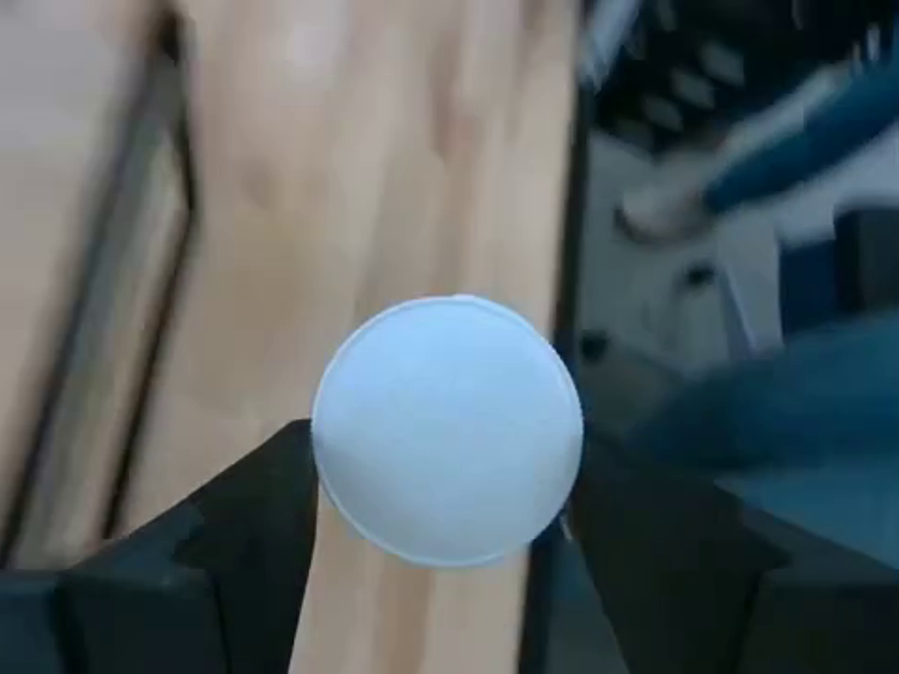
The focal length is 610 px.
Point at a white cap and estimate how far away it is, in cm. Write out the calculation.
Position in the image: (448, 418)
Edges: (359, 330), (537, 533)
Size in pixels = sqrt((537 - 359)**2 + (533 - 330)**2) = 270 px
Actual size ~ 4.4 cm
Depth = focal length * actual size / size in pixels = 610 * 4.4 / 270 = 9.9 cm
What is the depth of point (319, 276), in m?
0.390
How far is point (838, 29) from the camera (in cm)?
56.0
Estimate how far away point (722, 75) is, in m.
0.609
